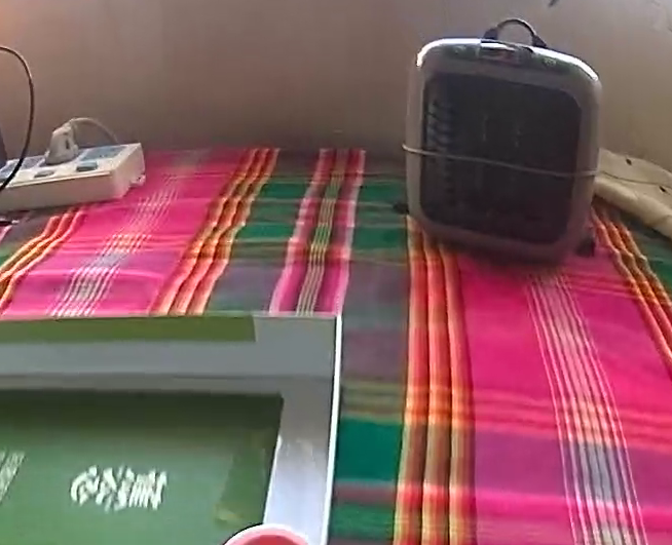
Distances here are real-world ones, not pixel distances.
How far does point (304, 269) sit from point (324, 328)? 11.2 cm
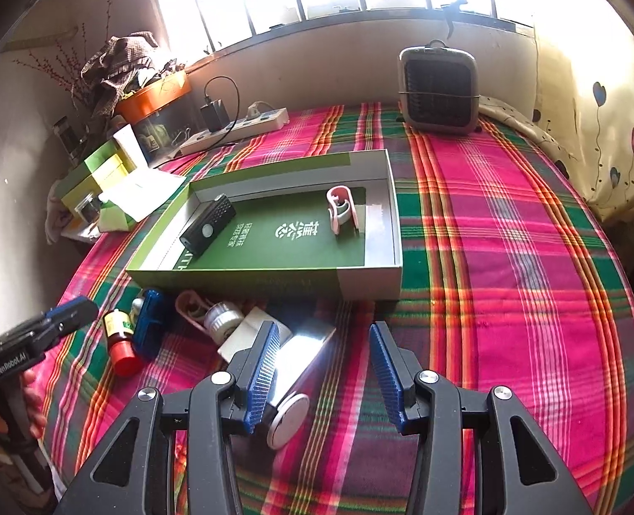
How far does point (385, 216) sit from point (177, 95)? 69.7 cm
